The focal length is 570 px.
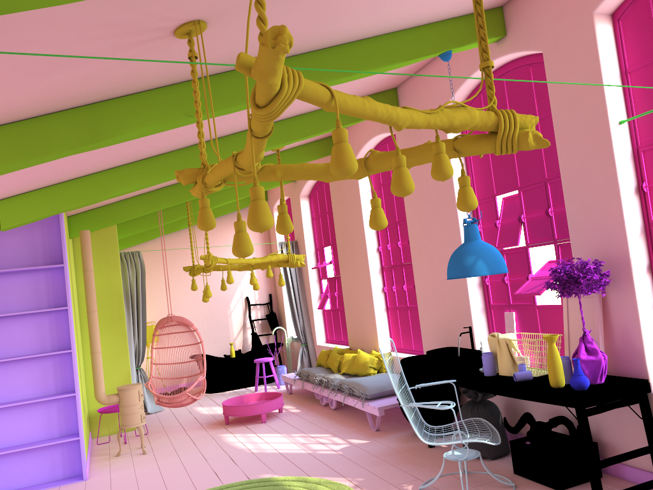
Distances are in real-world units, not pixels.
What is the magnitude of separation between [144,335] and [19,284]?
3764mm

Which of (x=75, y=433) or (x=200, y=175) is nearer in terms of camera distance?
(x=200, y=175)

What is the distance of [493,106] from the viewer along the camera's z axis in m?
2.68

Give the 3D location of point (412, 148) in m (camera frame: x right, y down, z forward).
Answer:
(0.44, -0.52, 2.89)

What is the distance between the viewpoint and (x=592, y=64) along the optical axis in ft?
14.3

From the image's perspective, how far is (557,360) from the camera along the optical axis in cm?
417

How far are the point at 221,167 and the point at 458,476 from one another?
11.7ft

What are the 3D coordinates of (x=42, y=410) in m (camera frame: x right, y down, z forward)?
(-3.12, 1.74, 6.20)

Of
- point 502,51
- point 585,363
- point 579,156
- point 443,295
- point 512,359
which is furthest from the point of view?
point 443,295

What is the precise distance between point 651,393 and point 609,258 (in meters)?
1.03

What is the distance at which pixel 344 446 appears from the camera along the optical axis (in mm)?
6189

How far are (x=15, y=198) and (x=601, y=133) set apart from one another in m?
5.19

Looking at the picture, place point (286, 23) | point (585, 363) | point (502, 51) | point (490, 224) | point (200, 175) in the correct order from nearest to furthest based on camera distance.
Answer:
point (200, 175), point (286, 23), point (585, 363), point (502, 51), point (490, 224)

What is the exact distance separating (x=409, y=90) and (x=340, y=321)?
14.9 feet

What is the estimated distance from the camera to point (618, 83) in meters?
4.34

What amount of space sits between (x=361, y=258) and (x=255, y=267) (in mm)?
1583

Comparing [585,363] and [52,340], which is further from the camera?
[52,340]

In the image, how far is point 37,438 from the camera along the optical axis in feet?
20.2

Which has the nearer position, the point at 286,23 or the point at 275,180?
the point at 275,180

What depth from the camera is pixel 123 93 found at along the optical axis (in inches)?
151

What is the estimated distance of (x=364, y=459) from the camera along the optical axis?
5680 mm

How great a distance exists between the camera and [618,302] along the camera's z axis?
4324mm

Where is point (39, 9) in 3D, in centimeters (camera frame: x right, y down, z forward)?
(-126, -106, 249)
